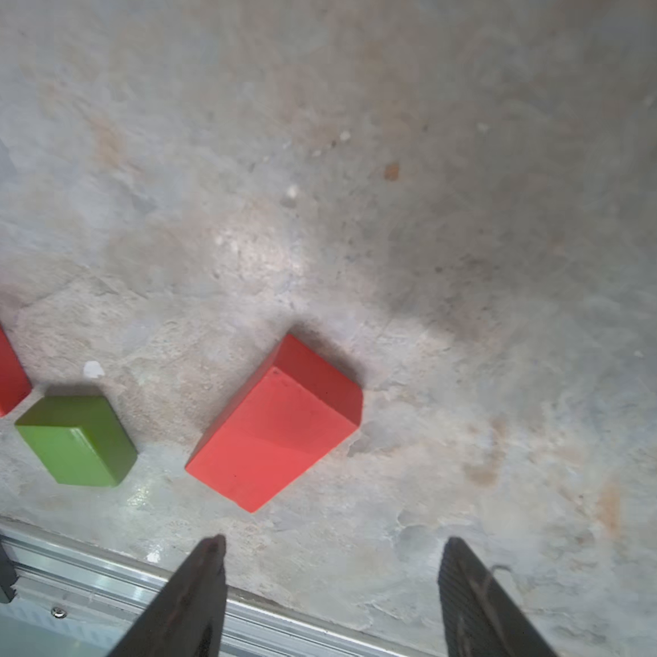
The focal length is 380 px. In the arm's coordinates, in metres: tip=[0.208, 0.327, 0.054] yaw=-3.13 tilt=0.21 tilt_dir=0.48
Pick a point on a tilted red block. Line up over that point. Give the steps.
Tilted red block: at (274, 429)
Spot straight below the gripper: (358, 420)
Offset right in the picture ≈ -0.023 m
Offset up in the picture ≈ 0.007 m (as if seen from straight overhead; perspective puts the point's pixel below the landing spot)
Picture right, in the arm's axes = (cos(yaw), sin(yaw)) = (cos(-3.13), sin(-3.13)) = (-1.000, -0.012)
Picture up, in the arm's axes = (-sin(yaw), cos(yaw)) = (0.012, -1.000)
Move = offset right × picture right + offset up × picture up = -0.023 × (-1.000, -0.012) + 0.007 × (0.012, -1.000) = (0.023, -0.007) m
Goal = tip + move = (0.208, 0.327) + (0.023, -0.007) = (0.231, 0.320) m
Length of the move = √(0.023² + (-0.007)²) = 0.024 m
Lined up already (within 0.02 m)? 0.024 ≥ 0.02, so no
